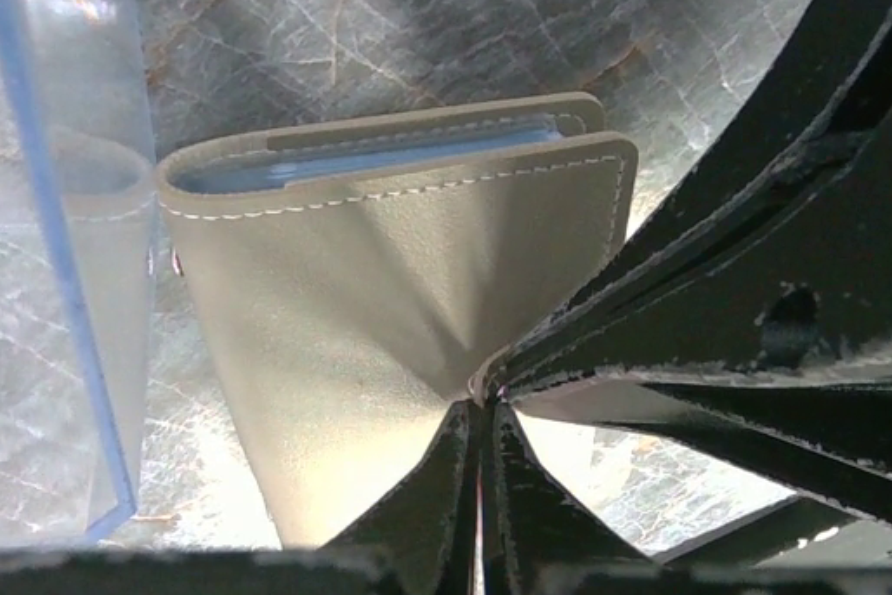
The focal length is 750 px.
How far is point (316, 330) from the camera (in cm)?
13.1
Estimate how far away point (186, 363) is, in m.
0.15
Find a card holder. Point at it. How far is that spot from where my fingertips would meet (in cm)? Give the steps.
Where the fingertips would meet: pixel (480, 419), depth ≈ 14.9 cm
Card holder: pixel (389, 236), depth ≈ 12.3 cm
Ahead = object depth − fingertip depth = 12.3 − 14.9 = -2.6 cm
Right of the fingertips ≈ -1.5 cm
Down from the fingertips ≈ -3.3 cm
Distance = √(ahead² + right² + down²) = √((-2.6)² + (-1.5)² + (-3.3)²) = 4.5 cm
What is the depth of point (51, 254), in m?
0.12
